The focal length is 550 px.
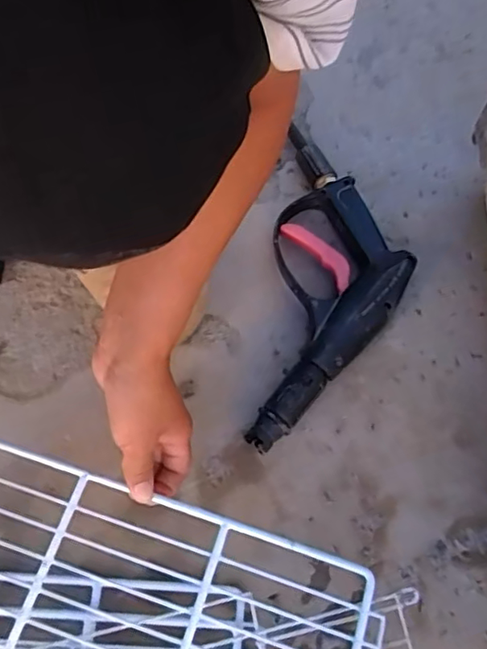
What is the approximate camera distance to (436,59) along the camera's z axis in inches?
25.60

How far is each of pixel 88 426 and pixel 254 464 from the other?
0.16 metres

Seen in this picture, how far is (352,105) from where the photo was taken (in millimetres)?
633

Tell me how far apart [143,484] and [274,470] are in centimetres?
12.4

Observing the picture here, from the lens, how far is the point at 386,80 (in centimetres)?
64.4

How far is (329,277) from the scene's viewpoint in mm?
556

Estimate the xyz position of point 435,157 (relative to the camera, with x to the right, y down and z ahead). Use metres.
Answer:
(0.218, -0.191, 0.609)

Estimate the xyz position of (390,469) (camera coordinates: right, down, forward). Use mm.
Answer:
(132, 130, 495)

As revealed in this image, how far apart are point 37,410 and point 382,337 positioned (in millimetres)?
335

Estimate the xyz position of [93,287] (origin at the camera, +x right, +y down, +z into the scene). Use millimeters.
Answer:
(-140, -35, 525)

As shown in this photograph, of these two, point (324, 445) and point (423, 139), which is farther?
point (423, 139)

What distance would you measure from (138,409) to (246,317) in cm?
18.4

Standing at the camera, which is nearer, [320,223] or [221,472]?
[221,472]

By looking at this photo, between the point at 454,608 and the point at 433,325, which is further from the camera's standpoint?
the point at 433,325

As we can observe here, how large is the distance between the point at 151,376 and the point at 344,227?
27.8 cm

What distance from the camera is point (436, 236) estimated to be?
0.59 m

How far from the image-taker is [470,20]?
670 millimetres

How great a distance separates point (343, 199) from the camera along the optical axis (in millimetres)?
564

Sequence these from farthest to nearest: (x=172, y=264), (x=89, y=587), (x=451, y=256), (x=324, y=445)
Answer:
(x=451, y=256) → (x=324, y=445) → (x=89, y=587) → (x=172, y=264)

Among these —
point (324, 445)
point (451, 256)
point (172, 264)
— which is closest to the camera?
point (172, 264)

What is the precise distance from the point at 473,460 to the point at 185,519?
26.4 cm

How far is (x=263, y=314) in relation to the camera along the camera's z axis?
54.9 cm

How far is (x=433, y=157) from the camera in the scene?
60.9 cm
